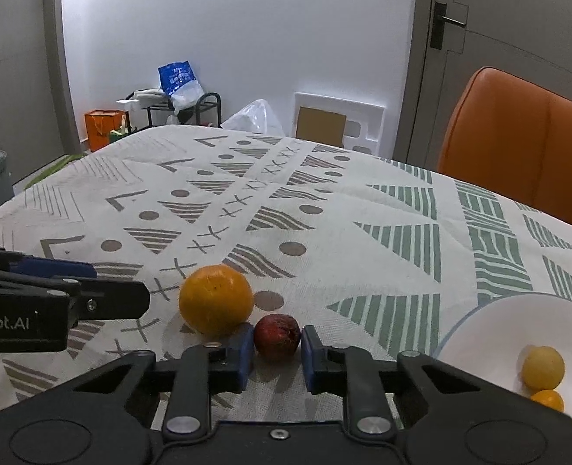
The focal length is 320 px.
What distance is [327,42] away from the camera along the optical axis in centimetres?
139.5

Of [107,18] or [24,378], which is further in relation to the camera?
[107,18]

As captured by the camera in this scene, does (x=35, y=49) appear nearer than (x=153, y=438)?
No

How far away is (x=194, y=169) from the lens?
13.53 inches

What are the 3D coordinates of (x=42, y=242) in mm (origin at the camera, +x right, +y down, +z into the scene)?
(-214, 5, 227)

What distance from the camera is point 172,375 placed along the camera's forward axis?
0.082m

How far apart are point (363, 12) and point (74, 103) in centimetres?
227.8

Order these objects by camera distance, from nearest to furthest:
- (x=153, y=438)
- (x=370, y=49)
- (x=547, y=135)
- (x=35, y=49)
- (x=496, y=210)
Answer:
(x=153, y=438) < (x=496, y=210) < (x=547, y=135) < (x=370, y=49) < (x=35, y=49)

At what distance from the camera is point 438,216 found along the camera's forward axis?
0.280 metres

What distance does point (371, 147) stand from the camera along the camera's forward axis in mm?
1560

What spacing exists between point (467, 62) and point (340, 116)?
69.5 cm

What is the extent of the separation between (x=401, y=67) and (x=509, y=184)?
1067mm

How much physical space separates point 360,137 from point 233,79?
0.783m

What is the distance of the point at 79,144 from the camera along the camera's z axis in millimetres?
2294

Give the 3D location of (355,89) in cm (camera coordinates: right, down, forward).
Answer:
(34.4, -70.6, 147.4)

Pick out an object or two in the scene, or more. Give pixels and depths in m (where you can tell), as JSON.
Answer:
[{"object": "orange chair", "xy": [532, 140], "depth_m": 0.484}, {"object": "clear plastic bag", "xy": [255, 116]}, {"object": "white foam packing tray", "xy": [365, 111], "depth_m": 1.490}]

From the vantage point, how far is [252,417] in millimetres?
133

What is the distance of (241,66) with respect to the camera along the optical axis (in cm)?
163.1
